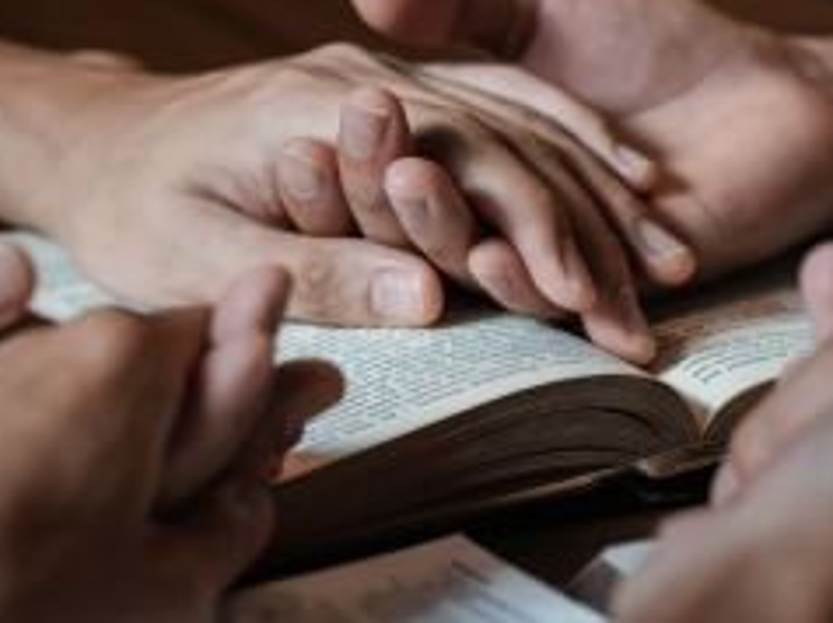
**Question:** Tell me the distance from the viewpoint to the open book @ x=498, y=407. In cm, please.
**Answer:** The camera is 63 cm from the open book @ x=498, y=407.

